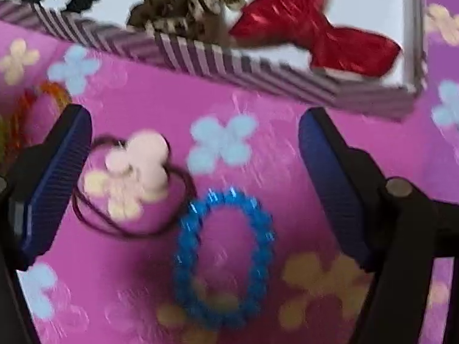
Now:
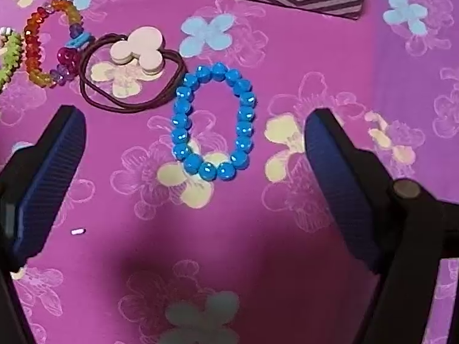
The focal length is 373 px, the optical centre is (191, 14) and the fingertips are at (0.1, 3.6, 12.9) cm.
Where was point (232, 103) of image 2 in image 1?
[247, 239]
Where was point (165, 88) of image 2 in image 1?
[169, 215]
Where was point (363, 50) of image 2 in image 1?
[407, 164]
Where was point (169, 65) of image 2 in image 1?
[175, 185]
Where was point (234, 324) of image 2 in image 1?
out of view
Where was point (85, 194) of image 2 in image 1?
[78, 323]
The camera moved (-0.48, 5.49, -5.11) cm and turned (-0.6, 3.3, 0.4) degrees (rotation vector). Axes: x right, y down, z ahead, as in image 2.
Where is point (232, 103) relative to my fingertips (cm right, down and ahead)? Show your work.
Match in image 1: (247, 239)
Lens distortion: too large to triangulate
Depth by eye ≈ 21.0 cm
Right of the camera = (x − centre x) × depth / focal length = (232 − 191) × 21.0 / 373 = 2.3 cm
Down from the camera = (y − centre y) × depth / focal length = (103 − 14) × 21.0 / 373 = 5.0 cm
Offset = (right, down, depth) − fingertips = (2.3, 5.0, 21.0) − (0.1, 3.6, 12.9) = (2.2, 1.4, 8.1) cm
If I closed now, would that point be between the fingertips? no
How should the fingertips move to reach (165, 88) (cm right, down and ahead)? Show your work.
Match in image 1: (169, 215)
Lens distortion: too large to triangulate
Depth by eye ≈ 21.3 cm
Right of the camera = (x − centre x) × depth / focal length = (165 − 191) × 21.3 / 373 = -1.5 cm
Down from the camera = (y − centre y) × depth / focal length = (88 − 14) × 21.3 / 373 = 4.2 cm
Offset = (right, down, depth) − fingertips = (-1.5, 4.2, 21.3) − (0.1, 3.6, 12.9) = (-1.6, 0.6, 8.4) cm
If I closed now, would that point be between the fingertips? no
